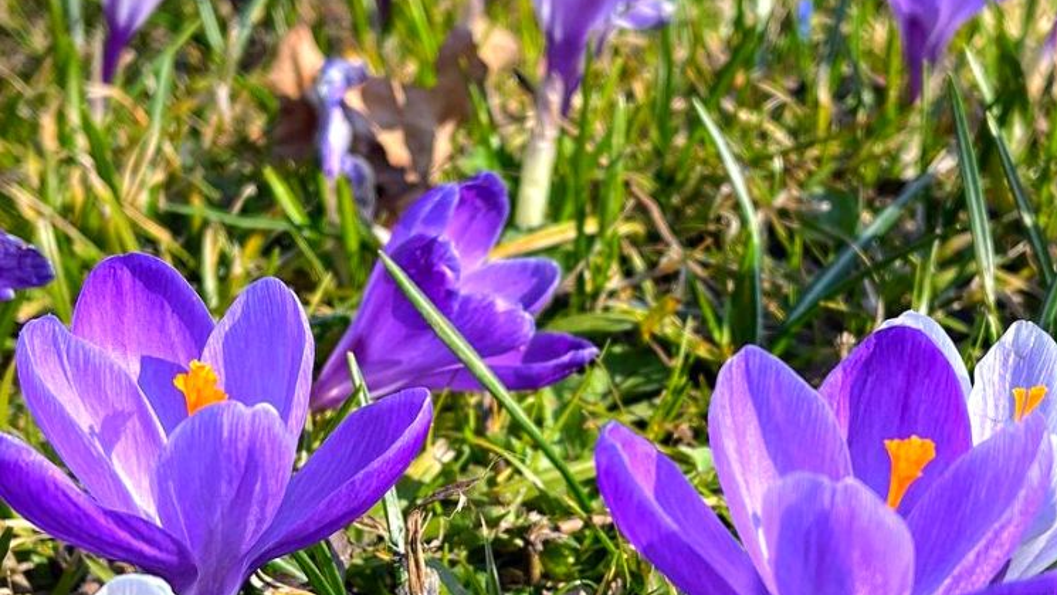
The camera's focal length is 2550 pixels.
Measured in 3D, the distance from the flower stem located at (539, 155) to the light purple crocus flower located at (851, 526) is 23 centimetres.
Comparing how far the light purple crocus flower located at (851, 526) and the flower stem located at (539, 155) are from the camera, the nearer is the light purple crocus flower.
